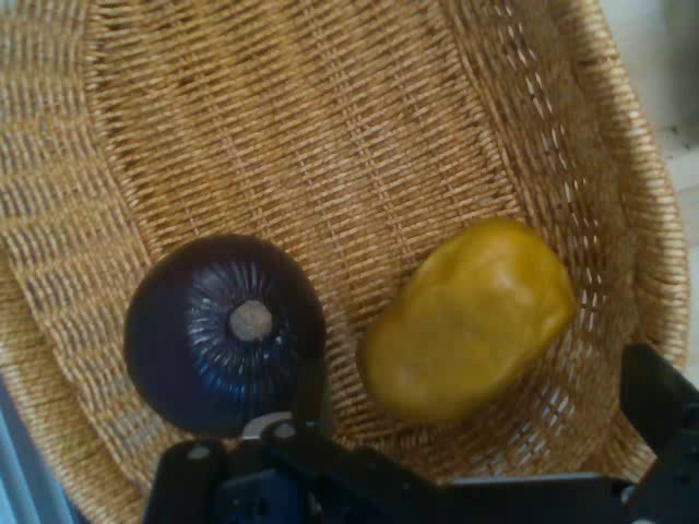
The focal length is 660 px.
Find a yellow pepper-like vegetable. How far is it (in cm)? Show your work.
Position in the image: (488, 300)
Edge pixels: (387, 412), (543, 241)
Size in pixels = √((543 − 387)² + (412 − 241)²) = 231 px
True size ≈ 9.1 cm
Depth = focal length × true size ÷ size in pixels = 660 × 9.1 ÷ 231 = 26.0 cm
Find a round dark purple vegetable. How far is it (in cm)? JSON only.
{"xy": [224, 317], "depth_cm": 22.3}
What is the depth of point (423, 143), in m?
0.28
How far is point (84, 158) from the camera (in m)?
0.32
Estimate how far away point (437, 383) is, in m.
0.25
